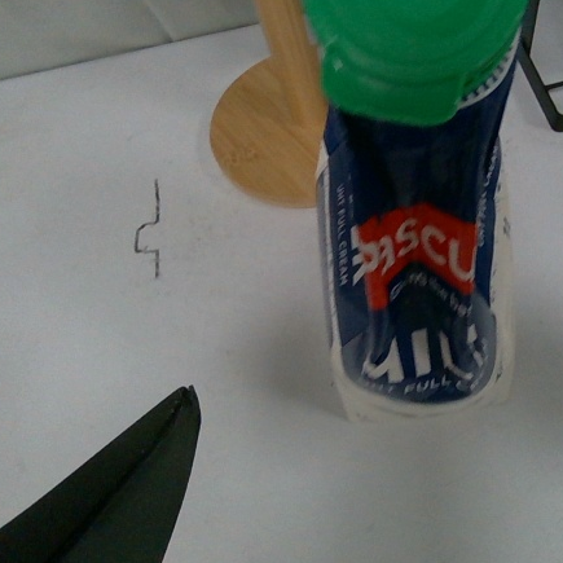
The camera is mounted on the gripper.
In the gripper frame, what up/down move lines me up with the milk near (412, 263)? The up/down move of the end effector in its own frame that lines it up with the milk near (412, 263) is 25 millimetres up.
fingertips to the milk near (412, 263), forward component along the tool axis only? The forward distance from the fingertips along the tool axis to the milk near (412, 263) is 8 millimetres.
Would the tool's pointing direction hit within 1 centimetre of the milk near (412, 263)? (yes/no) no
